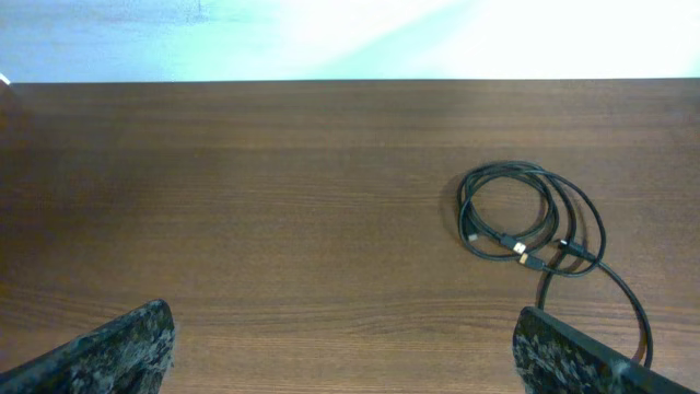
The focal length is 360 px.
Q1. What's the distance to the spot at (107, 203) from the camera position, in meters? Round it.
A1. Depth: 0.52 meters.

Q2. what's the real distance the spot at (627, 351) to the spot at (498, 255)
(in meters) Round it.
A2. About 0.17 meters.

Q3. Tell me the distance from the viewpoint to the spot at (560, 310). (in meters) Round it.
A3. The camera is 0.43 meters from the spot at (560, 310).

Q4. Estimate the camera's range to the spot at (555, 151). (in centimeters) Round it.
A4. The spot at (555, 151) sits about 54 centimeters away.

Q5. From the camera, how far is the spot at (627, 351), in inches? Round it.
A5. Roughly 16 inches.

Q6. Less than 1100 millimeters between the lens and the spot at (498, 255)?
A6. yes

